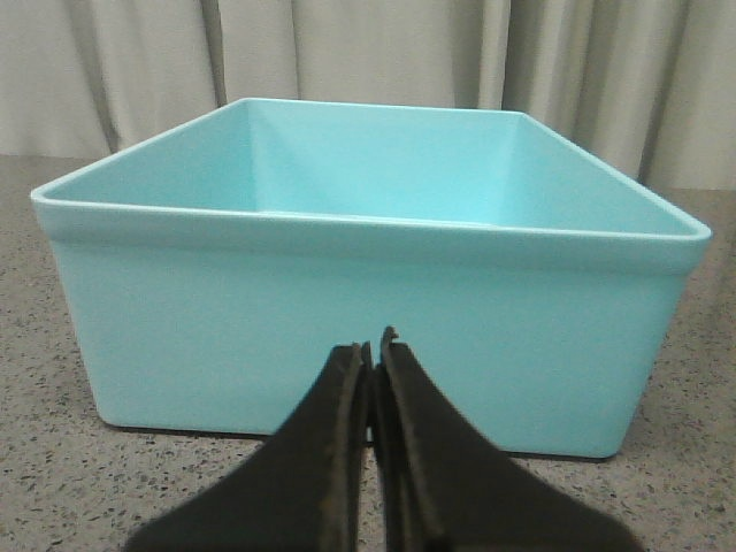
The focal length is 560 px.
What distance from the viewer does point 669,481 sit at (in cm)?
22.2

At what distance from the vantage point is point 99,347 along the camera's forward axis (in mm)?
216

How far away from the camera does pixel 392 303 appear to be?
20.1 centimetres

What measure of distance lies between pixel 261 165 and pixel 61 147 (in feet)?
1.084

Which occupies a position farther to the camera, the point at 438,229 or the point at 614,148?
the point at 614,148

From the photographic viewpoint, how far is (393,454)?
0.300 feet

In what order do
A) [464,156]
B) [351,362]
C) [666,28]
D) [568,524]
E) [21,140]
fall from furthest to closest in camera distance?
[21,140], [666,28], [464,156], [351,362], [568,524]

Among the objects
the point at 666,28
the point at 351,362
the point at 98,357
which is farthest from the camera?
the point at 666,28

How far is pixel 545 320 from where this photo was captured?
0.201m

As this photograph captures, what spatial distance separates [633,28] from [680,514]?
1.874 feet

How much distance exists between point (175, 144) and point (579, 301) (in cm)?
23.5

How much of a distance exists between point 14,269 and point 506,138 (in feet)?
1.232

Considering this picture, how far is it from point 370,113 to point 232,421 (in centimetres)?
30.9

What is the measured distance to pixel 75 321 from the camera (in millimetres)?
213

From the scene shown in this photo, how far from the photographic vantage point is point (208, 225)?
0.623 ft

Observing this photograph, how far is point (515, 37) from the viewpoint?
0.645 meters

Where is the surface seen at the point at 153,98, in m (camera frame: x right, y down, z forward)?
(-0.244, -0.173, 0.644)

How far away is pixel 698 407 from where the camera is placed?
267 mm

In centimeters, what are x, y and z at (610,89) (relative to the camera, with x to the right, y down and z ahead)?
(28.1, -18.8, 66.3)

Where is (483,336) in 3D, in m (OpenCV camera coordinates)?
(0.042, 0.031, 0.206)

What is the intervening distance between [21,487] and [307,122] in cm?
34.3

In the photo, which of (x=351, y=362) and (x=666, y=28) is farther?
(x=666, y=28)

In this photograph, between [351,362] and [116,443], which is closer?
[351,362]
